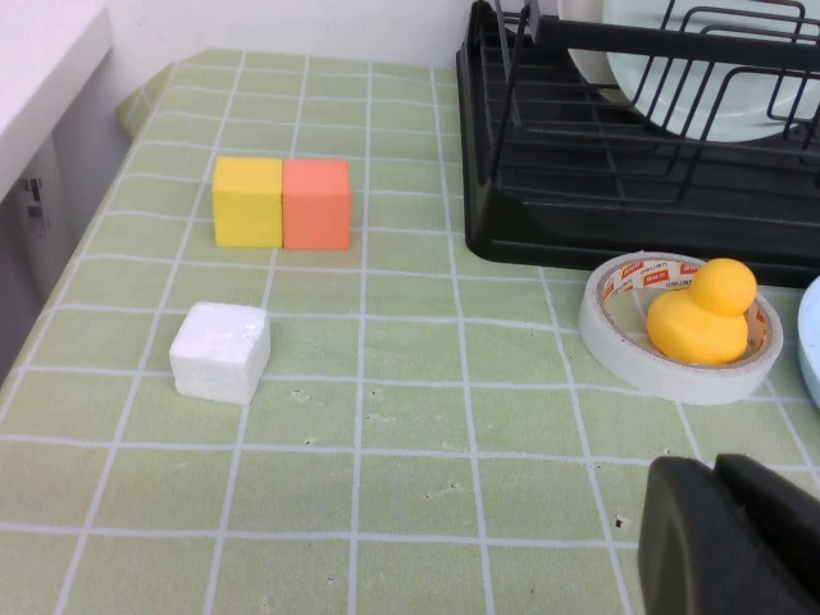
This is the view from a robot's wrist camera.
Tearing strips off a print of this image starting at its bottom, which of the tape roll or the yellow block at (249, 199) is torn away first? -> the tape roll
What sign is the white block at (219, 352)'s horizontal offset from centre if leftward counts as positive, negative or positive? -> positive
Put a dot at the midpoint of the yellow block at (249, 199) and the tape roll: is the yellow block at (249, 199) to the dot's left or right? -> left
